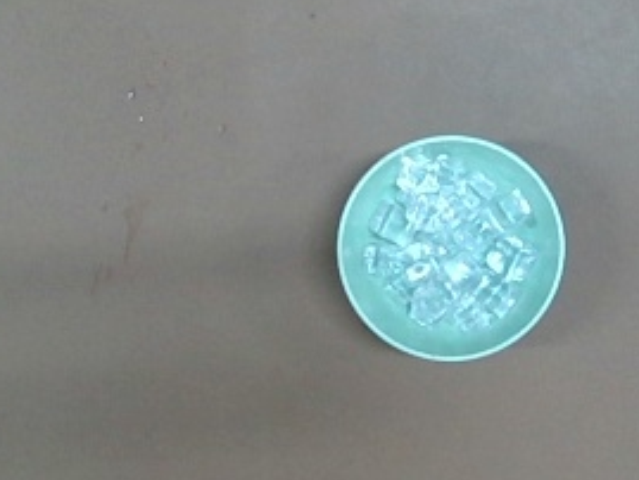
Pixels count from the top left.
Report the depth value at the surface at (435, 433). Report lengths in mm. No need to be exact. Answer: Close to 606mm.
the surface at (407, 29) further than 200mm from cam
Return a boolean. Answer: True
please estimate depth for the surface at (336, 250)
Report lengths in mm. No need to be exact. Answer: Approximately 600mm.
I want to know how far the surface at (371, 257) is from the camera. Report lengths in mm. No need to be exact. Answer: 573mm.
What's the distance to the surface at (507, 48) from the camera position? Report lengths in mm. No need to be exact. Answer: Looks like 571mm.
What's the camera depth reading for the surface at (400, 98)? Report lengths in mm. No need to be exact. Answer: That's 583mm.
